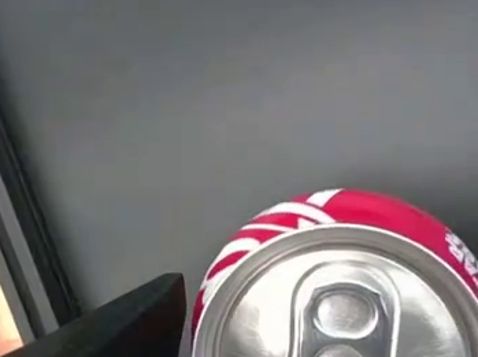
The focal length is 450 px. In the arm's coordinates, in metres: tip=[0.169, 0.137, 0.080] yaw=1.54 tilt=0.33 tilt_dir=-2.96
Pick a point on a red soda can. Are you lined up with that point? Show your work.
Red soda can: pixel (348, 337)
Going straight down, the gripper lands at: (336, 296)
Gap right in the picture ≈ 0.002 m
Gap up in the picture ≈ -0.004 m
Picture right, in the arm's axes = (cos(yaw), sin(yaw)) = (cos(1.54), sin(1.54)) = (0.031, 1.000)
Picture up, in the arm's axes = (-sin(yaw), cos(yaw)) = (-1.000, 0.031)
Move = gap right × picture right + gap up × picture up = 0.002 × (0.031, 1.000) + (-0.004) × (-1.000, 0.031) = (0.004, 0.002) m
Target = tip + move = (0.169, 0.137) + (0.004, 0.002) = (0.173, 0.139) m
Length of the move = √(0.004² + 0.002²) = 0.004 m
Lined up (within 0.02 m)? 0.004 < 0.02, so yes
